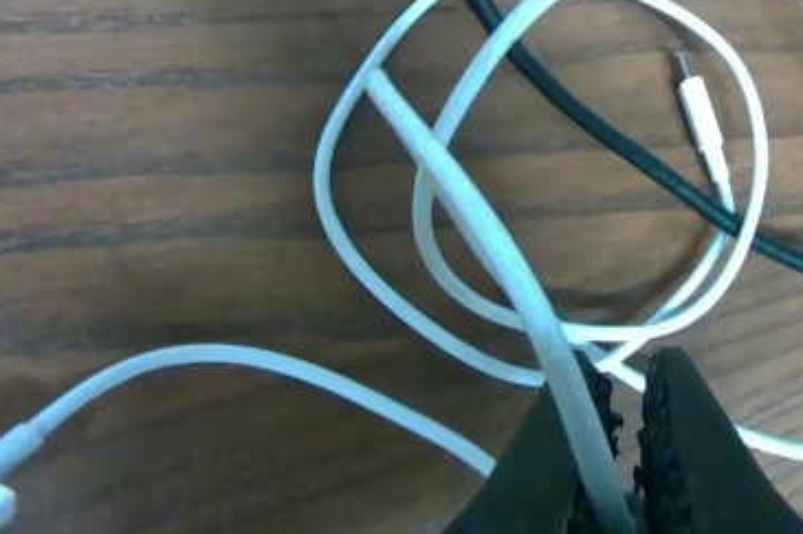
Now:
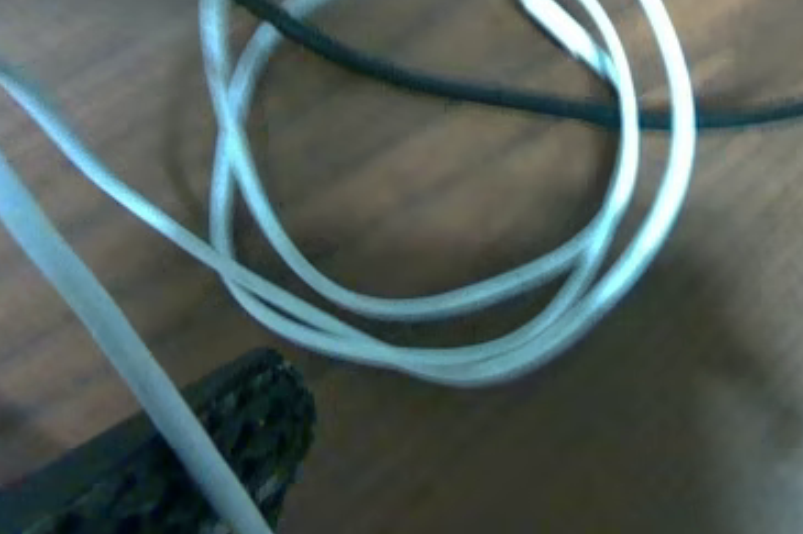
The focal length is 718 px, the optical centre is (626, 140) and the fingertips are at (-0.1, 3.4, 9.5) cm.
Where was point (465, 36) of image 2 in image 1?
[608, 86]
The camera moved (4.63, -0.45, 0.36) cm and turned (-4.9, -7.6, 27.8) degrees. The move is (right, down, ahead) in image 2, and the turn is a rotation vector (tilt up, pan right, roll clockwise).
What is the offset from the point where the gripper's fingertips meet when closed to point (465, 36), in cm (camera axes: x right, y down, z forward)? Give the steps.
Match in image 1: (608, 86)
Lens distortion: small
With the camera's turn undone = (608, 86) rotated by (4.9, 7.6, -27.8) degrees = (662, 18)
Parallax in x = 662 − 465 = 197 px
Pixels from centre = 662 − 626 = 36 px
Depth = (focal length × move right − pixels from centre × move ahead) ÷ parallax = (718 × 4.63 − 36 × 0.36) ÷ 197 = (3324.34 − 12.96) ÷ 197 = 3311.38 ÷ 197 = 16.8 cm
Right of the camera = (x − centre x) × depth ÷ focal length = (465 − 626) × 16.8 ÷ 718 = -3.8 cm
Down from the camera = (y − centre y) × depth ÷ focal length = (36 − 140) × 16.8 ÷ 718 = -2.4 cm
Offset = (right, down, depth) − fingertips = (-3.8, -2.4, 16.8) − (-0.1, 3.4, 9.5) = (-3.7, -5.8, 7.3) cm
Would closing now pinch that exact spot? no
